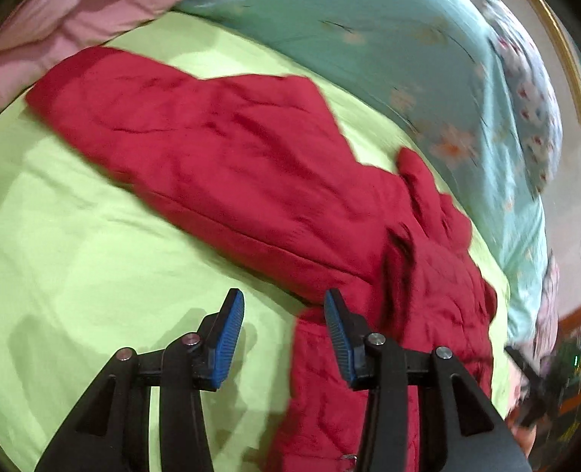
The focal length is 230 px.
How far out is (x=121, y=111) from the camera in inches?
5.29

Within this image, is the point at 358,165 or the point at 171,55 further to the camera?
the point at 171,55

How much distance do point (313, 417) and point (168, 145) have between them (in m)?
0.217

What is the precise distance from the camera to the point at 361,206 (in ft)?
0.516

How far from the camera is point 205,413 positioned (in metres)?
0.112

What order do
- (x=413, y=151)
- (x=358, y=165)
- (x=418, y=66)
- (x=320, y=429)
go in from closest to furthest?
(x=320, y=429), (x=358, y=165), (x=418, y=66), (x=413, y=151)

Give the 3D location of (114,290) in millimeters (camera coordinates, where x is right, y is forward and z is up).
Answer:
(-111, 115, -35)

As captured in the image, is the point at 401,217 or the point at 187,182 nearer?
the point at 187,182

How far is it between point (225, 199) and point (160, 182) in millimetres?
49

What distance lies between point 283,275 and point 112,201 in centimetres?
13.6

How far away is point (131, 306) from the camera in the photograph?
0.117 metres

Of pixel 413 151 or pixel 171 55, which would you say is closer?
pixel 171 55

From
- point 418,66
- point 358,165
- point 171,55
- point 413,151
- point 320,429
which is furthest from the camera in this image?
point 413,151

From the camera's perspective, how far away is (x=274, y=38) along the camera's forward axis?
273 mm

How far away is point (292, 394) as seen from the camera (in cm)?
13.9

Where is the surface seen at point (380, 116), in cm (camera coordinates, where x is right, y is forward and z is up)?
(16.0, 35.0, 20.9)

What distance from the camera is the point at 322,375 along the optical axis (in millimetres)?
143

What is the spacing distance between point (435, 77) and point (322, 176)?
34.0 cm

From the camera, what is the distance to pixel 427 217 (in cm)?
32.6

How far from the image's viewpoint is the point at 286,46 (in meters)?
0.285

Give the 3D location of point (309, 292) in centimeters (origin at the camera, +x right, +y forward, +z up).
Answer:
(1.3, 15.8, -3.9)

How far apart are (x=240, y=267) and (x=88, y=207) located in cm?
12.6
